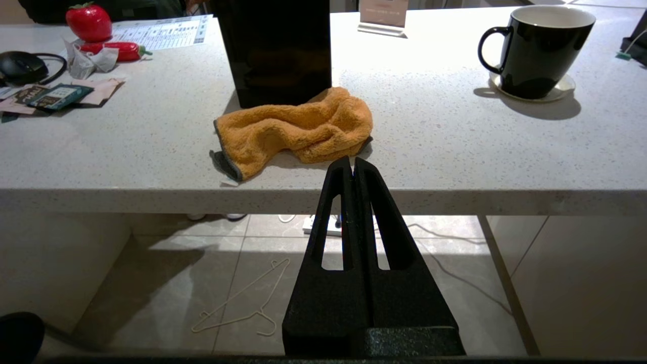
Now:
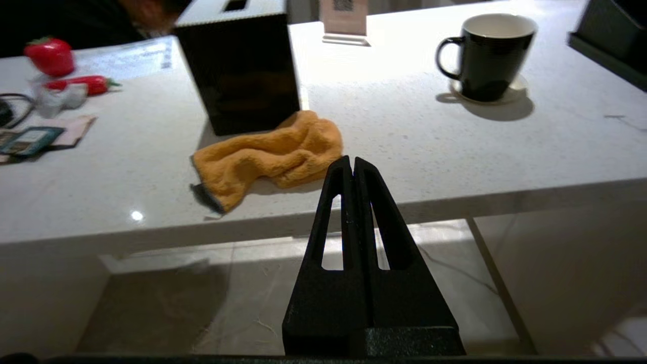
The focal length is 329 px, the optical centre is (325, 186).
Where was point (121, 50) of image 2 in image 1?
[157, 24]
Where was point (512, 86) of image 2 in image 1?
[558, 85]
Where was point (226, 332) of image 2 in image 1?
[228, 319]
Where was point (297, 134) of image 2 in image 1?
[326, 109]
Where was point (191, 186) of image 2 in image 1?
[211, 152]
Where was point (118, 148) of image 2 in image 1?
[143, 111]
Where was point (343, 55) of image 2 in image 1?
[379, 45]
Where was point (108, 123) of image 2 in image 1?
[136, 88]
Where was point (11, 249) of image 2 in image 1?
[27, 196]
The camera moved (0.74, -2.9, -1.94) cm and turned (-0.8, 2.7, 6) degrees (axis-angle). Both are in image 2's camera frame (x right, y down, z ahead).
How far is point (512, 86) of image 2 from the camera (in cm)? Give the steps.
Match in image 1: (558, 85)
Lens distortion: small
Corrected for the turn = (558, 85) rotated by (0.8, -2.7, -6) degrees = (525, 61)
Shift in y = 61 - 86 = -25 px
Pixels from centre = 61 - 186 = -125 px
Depth = (focal length * move down - pixels from centre * move ahead) / shift = (329 * (-2.9) - (-125) * (-1.94)) / (-25) = (-954.1 - 242.5) / (-25) = -1196.6 / (-25) = 47.9 cm
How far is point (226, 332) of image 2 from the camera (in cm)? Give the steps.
Match in image 1: (228, 319)
Lens distortion: small
Corrected for the turn = (228, 319) rotated by (0.8, -2.7, -6) degrees = (226, 326)
Shift in y = 326 - 332 = -6 px, too small to triangulate
Depth ~ 109.6 cm
